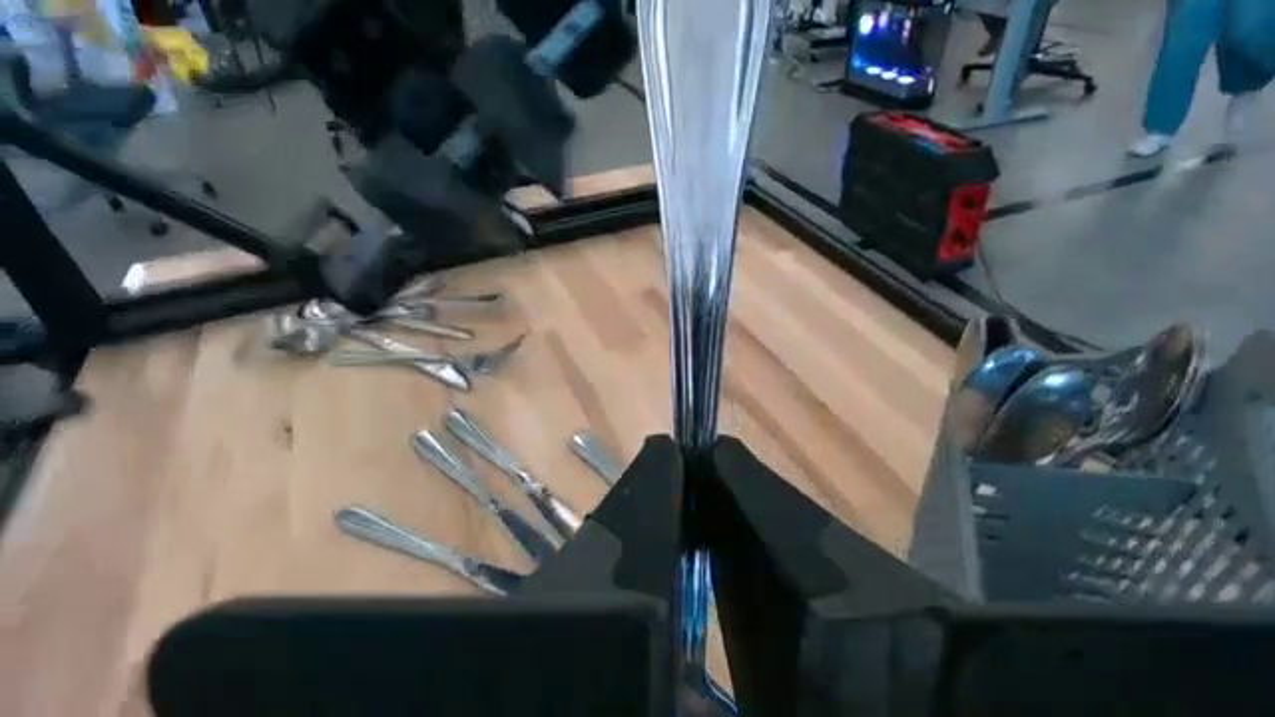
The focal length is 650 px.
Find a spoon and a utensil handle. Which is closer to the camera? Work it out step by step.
Spoon: at (1046, 415), depth ≈ 26.2 cm
Utensil handle: at (590, 449), depth ≈ 47.1 cm
Comparison: 26.2 < 47.1
Closer: spoon
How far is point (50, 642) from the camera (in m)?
0.369
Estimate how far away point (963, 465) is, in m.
0.273
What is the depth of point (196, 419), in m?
0.521
